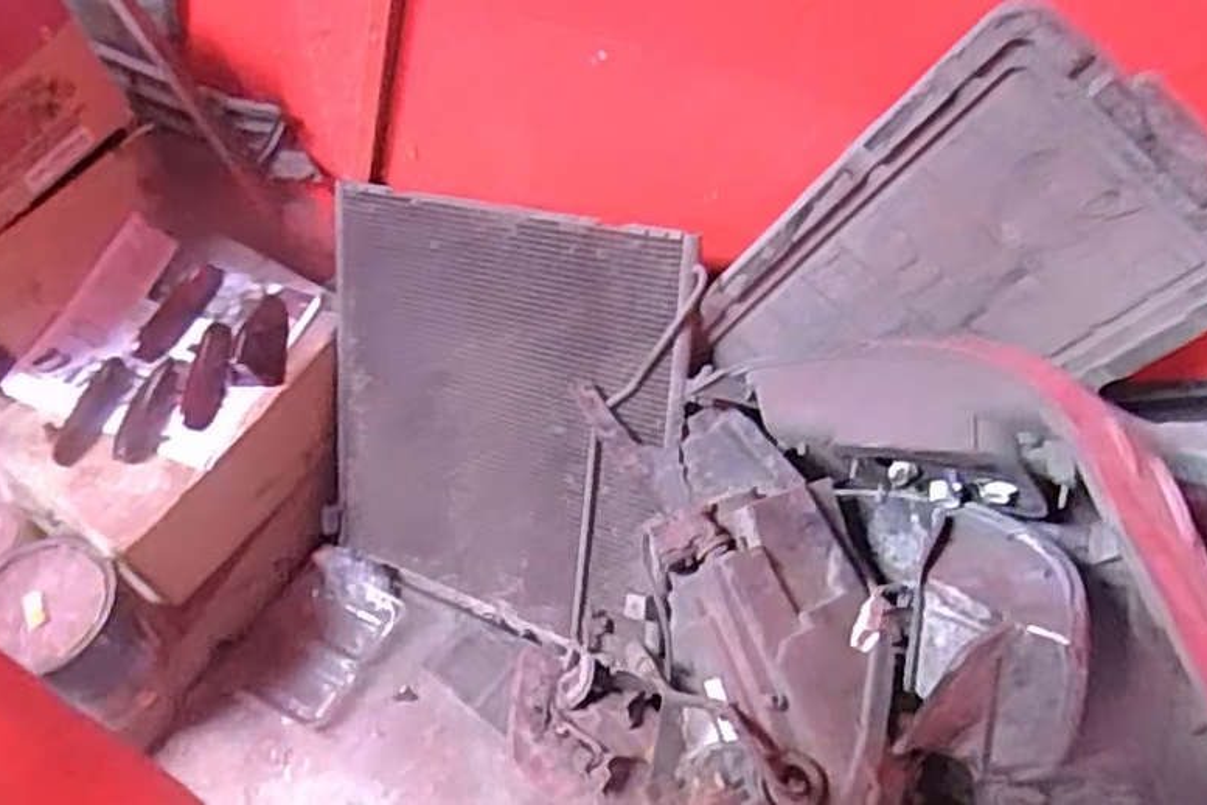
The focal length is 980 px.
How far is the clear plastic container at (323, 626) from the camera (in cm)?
137.6
